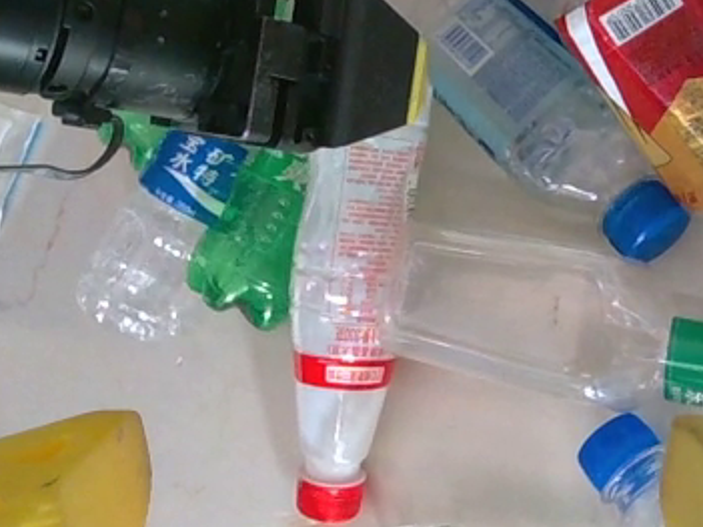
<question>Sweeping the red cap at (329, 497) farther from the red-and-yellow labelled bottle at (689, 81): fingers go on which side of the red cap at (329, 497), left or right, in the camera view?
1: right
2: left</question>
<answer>1</answer>
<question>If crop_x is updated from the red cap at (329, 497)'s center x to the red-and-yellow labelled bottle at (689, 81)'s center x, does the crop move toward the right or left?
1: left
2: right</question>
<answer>2</answer>
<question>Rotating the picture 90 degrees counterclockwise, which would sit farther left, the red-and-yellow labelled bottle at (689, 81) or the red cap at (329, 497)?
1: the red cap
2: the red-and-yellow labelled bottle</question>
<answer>2</answer>
